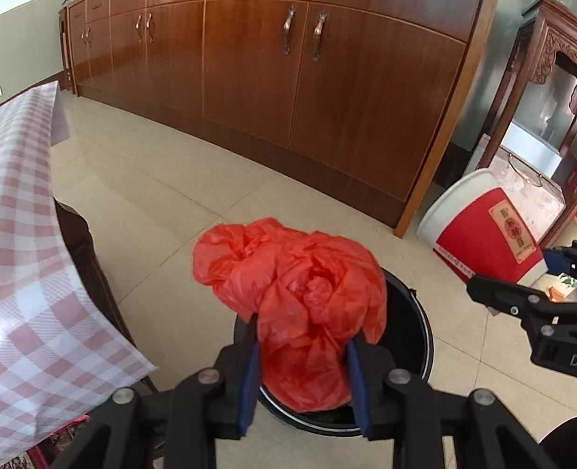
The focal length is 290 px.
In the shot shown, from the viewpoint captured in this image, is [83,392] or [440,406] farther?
[83,392]

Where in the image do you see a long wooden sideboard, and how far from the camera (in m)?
(311, 70), 0.653 m

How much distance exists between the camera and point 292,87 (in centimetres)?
71.5

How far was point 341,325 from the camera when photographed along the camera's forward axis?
9.4 cm

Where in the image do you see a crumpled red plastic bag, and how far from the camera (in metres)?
(301, 296), 0.100 metres

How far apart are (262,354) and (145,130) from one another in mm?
1296

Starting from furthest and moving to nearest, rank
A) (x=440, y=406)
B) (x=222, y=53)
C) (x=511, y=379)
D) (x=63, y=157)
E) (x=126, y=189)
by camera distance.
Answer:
(x=63, y=157), (x=126, y=189), (x=222, y=53), (x=511, y=379), (x=440, y=406)

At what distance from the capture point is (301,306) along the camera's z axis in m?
0.098

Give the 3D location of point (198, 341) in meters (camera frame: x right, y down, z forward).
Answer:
(-0.181, 0.209, 0.523)

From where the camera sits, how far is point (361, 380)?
0.247 feet

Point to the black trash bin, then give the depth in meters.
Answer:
[409, 329], 0.353 meters

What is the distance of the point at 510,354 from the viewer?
53.6cm

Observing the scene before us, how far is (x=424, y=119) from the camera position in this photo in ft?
1.867

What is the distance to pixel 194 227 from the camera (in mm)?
738

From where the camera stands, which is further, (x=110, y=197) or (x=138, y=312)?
(x=110, y=197)

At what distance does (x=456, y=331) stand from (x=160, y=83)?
52.74 inches

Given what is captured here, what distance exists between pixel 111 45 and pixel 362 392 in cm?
166.9

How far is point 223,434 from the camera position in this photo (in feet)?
0.204

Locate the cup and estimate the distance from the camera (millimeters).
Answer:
(482, 230), 144 millimeters

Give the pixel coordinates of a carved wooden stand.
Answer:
(569,117)

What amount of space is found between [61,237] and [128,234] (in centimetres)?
62.8

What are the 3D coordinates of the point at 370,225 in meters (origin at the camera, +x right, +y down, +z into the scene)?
(0.237, -0.026, 0.810)
